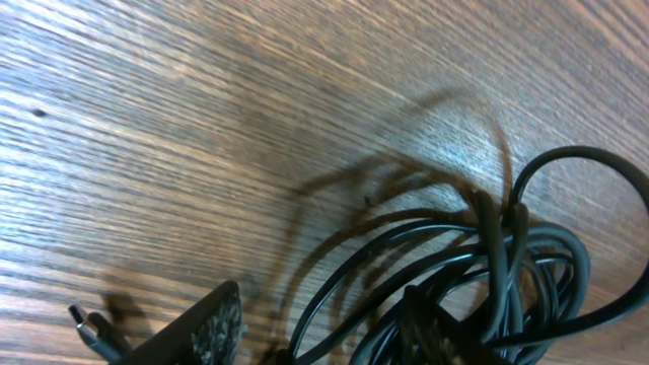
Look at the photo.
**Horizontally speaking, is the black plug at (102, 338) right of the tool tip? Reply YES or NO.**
NO.

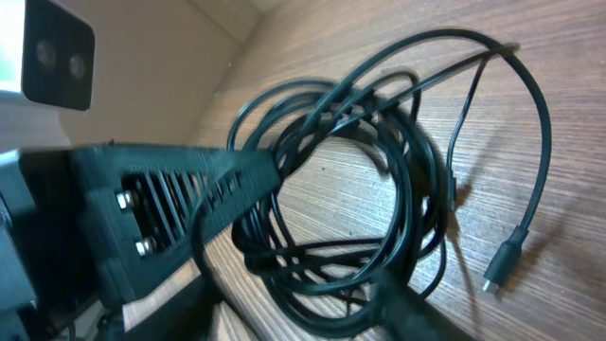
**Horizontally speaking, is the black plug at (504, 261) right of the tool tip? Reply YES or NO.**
YES.

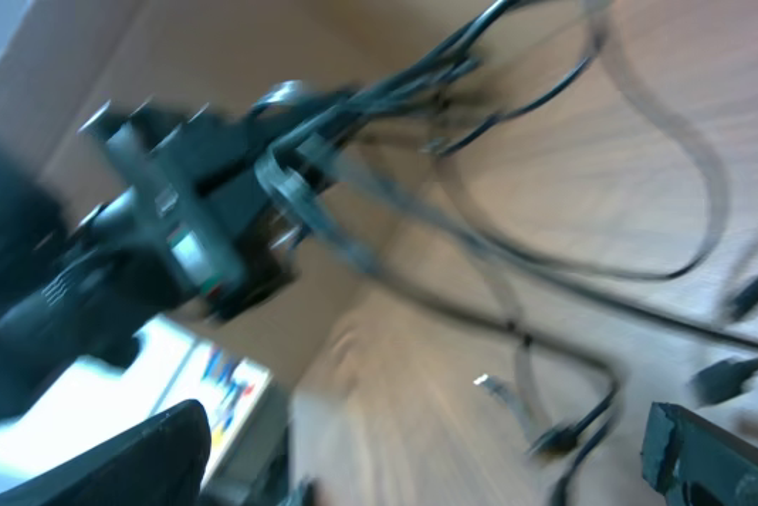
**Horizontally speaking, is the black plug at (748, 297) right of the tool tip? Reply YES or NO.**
YES.

